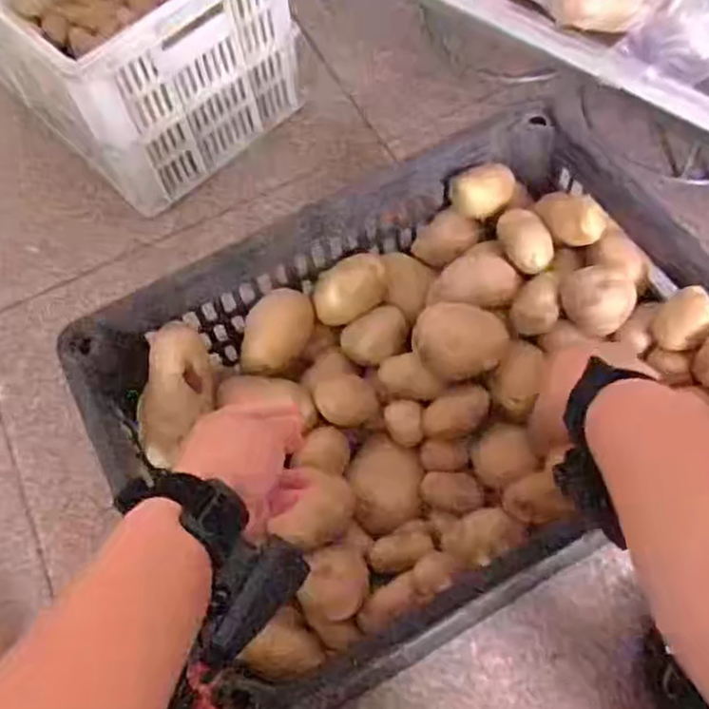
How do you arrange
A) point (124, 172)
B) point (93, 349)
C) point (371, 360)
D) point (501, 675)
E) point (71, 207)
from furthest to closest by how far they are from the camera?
point (71, 207)
point (124, 172)
point (501, 675)
point (371, 360)
point (93, 349)

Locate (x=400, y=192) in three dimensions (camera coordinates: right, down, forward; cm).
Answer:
(4.1, -14.5, 65.6)

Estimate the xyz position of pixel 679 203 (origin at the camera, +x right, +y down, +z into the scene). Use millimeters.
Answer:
(433, -201, 979)

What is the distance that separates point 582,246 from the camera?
63.3 cm

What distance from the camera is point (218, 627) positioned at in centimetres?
37.5

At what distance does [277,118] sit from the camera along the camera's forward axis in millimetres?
1058

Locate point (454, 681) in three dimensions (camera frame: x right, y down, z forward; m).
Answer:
(0.100, 0.326, 0.729)

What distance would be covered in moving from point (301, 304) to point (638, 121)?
59.8 centimetres

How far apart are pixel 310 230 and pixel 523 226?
0.18 meters

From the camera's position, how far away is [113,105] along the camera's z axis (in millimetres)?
833

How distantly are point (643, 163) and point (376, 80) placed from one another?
39.6 cm

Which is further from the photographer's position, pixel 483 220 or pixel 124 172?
pixel 124 172

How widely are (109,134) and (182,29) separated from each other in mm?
147

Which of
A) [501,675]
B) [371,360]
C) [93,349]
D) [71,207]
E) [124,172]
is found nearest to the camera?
[93,349]

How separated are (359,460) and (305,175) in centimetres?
48.0

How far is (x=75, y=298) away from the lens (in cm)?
95.0

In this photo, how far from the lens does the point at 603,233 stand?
0.63 metres

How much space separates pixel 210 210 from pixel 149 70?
189 mm

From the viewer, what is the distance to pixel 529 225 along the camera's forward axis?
2.069ft

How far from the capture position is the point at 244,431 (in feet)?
1.39

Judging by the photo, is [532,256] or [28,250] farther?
[28,250]

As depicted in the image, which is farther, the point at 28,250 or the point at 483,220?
the point at 28,250

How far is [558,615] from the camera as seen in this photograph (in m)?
0.76
